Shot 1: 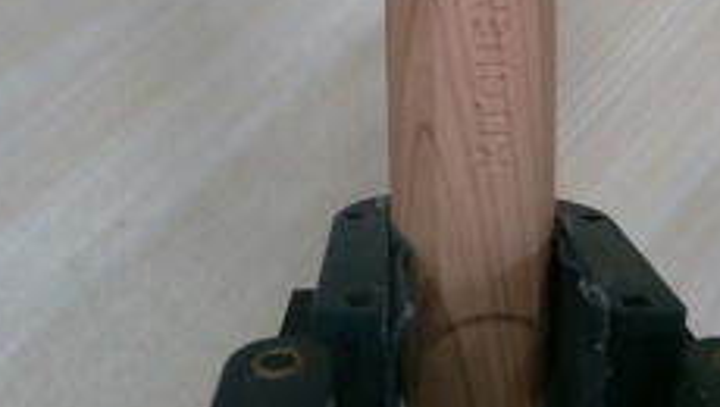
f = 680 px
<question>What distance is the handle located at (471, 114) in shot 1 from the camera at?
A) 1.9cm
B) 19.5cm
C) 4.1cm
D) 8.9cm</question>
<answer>D</answer>
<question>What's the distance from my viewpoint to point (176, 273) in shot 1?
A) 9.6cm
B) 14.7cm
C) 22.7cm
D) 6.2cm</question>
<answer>B</answer>
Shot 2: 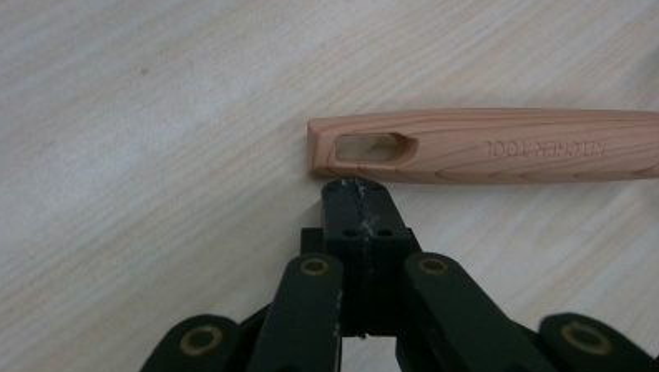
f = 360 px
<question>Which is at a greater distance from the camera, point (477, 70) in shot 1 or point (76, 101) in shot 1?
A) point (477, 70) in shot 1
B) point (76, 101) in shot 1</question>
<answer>B</answer>
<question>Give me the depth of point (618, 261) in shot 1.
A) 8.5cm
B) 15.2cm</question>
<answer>A</answer>
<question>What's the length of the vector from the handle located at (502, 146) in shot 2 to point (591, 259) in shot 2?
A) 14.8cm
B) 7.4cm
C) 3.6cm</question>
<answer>B</answer>
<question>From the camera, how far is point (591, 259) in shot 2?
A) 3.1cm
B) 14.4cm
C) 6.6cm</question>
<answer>B</answer>
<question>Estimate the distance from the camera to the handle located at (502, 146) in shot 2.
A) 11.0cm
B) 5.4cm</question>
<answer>A</answer>
